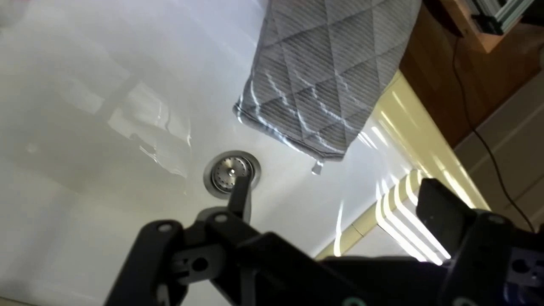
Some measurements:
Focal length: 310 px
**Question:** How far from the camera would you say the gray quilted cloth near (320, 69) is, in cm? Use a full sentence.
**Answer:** The distance between the lens and the gray quilted cloth near (320, 69) is 29.9 cm.

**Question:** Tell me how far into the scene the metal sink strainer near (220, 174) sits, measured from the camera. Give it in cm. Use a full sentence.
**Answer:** The estimated depth of the metal sink strainer near (220, 174) from the camera is 59.6 cm.

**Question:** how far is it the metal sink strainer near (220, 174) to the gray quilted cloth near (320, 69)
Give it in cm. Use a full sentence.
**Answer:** As the crow flies, the metal sink strainer near (220, 174) to the gray quilted cloth near (320, 69) is 35.3 cm.

